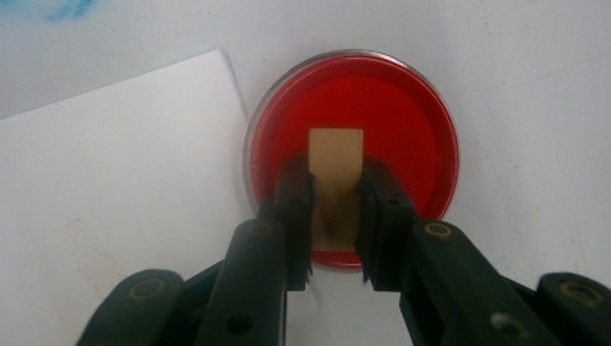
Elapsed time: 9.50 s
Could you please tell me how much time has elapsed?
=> The elapsed time is 9.50 s.
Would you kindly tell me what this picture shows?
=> A black robotic gripper is seen from above with a wooden block between its fingers, over a round red dish on a pale surface beside a white sheet.
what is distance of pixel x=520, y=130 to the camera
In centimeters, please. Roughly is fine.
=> Approximately 13 centimeters.
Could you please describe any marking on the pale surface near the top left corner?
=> There is a smudgy blue mark on it.
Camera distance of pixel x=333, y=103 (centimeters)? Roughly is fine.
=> Approximately 11 centimeters.
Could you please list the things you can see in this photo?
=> I can see a black gripper, a wooden block, a round red dish, a white sheet that looks like paper, and a pale surface.
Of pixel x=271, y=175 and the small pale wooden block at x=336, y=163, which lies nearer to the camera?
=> The small pale wooden block at x=336, y=163.
